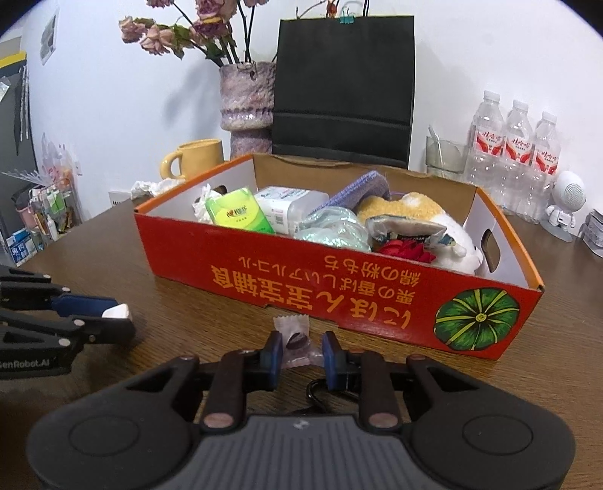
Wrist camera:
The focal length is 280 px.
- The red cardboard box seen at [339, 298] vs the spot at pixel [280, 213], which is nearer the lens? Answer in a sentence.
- Looking at the red cardboard box seen at [339, 298] and the spot at pixel [280, 213], what sits nearer the lens is the red cardboard box seen at [339, 298].
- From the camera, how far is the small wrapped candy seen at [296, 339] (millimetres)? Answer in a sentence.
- The depth of the small wrapped candy seen at [296, 339] is 146 mm.
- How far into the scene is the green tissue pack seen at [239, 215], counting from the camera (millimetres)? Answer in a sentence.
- In camera coordinates, the green tissue pack seen at [239, 215] has a depth of 268 mm.
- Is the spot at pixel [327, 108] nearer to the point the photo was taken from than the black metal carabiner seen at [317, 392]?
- No
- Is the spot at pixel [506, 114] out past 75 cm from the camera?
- No
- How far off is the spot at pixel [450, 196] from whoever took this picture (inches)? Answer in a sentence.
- The spot at pixel [450, 196] lies at roughly 12.8 in from the camera.
